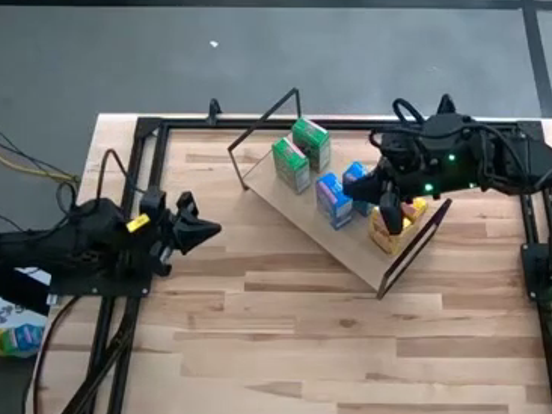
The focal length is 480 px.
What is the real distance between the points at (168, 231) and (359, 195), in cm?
34.1
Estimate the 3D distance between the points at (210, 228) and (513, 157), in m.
0.505
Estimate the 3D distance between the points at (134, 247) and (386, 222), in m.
0.469
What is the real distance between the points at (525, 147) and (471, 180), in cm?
8.3
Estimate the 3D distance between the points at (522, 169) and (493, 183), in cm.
4.5
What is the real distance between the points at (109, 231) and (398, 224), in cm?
48.4
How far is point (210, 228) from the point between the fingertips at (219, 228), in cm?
1.6
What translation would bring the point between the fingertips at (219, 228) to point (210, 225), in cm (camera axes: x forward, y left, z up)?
-0.2, 1.6, 0.5
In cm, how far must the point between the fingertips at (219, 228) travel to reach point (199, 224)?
3.6
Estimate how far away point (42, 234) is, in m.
0.867
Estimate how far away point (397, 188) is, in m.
0.694
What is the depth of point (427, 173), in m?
0.672
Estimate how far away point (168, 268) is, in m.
0.819
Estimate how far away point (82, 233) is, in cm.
85.7
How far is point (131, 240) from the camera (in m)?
0.843
